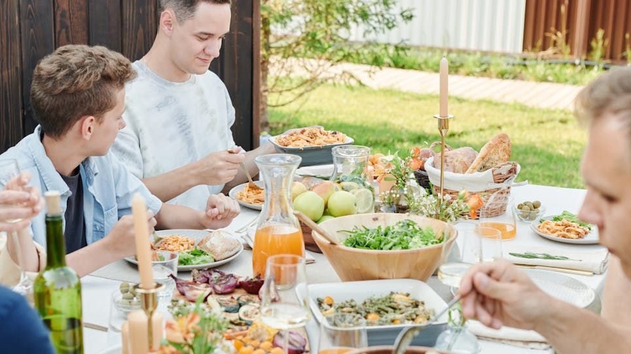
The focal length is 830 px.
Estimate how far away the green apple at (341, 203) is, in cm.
279.3
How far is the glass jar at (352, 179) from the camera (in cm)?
302.9
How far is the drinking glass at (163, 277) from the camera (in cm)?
228.3
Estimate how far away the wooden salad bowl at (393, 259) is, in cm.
228.1
